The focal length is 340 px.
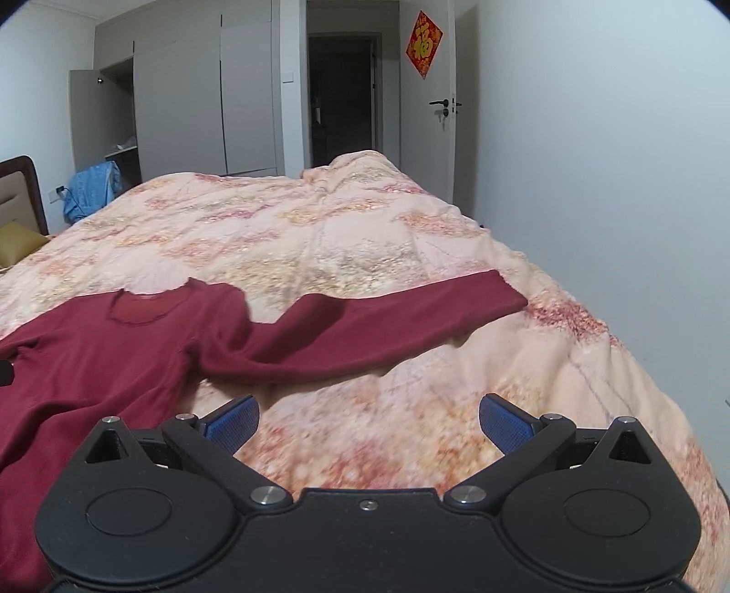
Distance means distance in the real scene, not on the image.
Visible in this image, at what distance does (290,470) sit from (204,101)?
2951 millimetres

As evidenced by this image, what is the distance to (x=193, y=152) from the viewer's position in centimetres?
234.3

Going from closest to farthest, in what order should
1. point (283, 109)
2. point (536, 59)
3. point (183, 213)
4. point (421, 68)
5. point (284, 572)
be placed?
point (284, 572)
point (183, 213)
point (536, 59)
point (421, 68)
point (283, 109)

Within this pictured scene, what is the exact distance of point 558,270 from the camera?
1.664 meters

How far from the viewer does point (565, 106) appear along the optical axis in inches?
50.49

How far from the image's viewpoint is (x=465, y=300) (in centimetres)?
41.7

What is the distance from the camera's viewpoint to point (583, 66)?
1.056 metres

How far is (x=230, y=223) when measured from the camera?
2.789ft

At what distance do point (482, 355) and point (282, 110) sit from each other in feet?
9.055

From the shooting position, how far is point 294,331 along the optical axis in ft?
1.202

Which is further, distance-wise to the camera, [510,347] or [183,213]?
[183,213]

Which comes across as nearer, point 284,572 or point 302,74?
point 284,572

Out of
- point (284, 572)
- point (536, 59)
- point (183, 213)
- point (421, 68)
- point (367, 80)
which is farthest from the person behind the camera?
point (367, 80)

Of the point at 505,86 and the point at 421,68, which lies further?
the point at 421,68

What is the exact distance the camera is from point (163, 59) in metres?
1.845

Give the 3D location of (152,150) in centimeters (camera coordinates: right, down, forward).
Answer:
(-186.2, -139.9, 224.0)

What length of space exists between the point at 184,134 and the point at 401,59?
1.909 metres

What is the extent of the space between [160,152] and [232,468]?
10.332ft

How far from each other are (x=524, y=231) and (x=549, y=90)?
35.36 inches

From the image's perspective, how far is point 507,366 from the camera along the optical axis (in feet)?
1.083

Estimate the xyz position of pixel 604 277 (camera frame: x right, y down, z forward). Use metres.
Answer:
(1.110, -0.175, 1.331)

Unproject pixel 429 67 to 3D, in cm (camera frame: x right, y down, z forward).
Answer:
(41.3, -171.5, 190.0)

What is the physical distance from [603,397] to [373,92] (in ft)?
14.389
